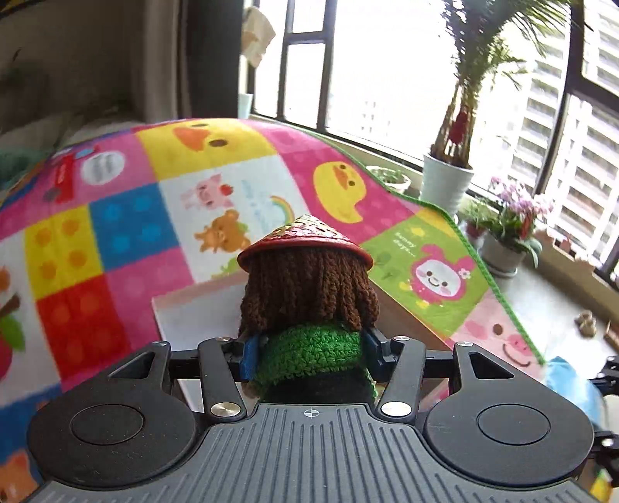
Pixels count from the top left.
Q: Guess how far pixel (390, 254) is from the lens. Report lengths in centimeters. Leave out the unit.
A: 43
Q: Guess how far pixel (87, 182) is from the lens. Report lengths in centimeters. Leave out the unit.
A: 29
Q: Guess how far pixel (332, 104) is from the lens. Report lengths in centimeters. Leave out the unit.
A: 245
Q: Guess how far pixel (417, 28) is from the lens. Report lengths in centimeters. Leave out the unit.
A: 160
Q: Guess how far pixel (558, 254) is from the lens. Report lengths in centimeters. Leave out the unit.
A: 124
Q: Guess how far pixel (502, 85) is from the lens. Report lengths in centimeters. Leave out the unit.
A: 130
